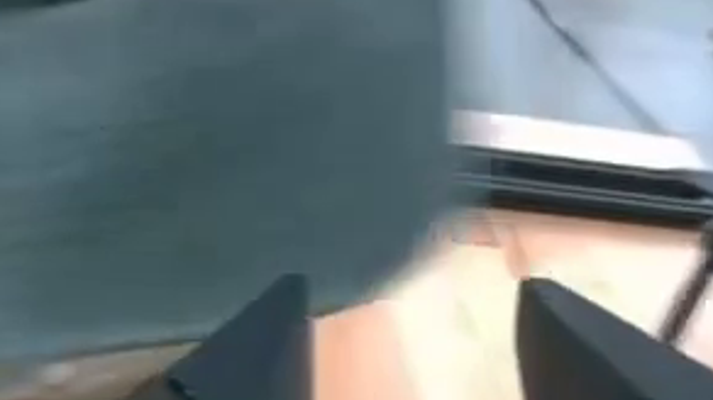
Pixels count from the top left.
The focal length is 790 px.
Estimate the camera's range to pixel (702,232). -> 71.4 cm.
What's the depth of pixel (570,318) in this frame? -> Maybe 8.9 cm.
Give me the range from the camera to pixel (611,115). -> I'd say 310.1 cm.
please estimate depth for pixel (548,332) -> Around 9.0 cm.
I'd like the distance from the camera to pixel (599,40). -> That's 390.7 cm.
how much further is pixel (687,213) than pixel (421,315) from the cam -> 17.0 cm farther.
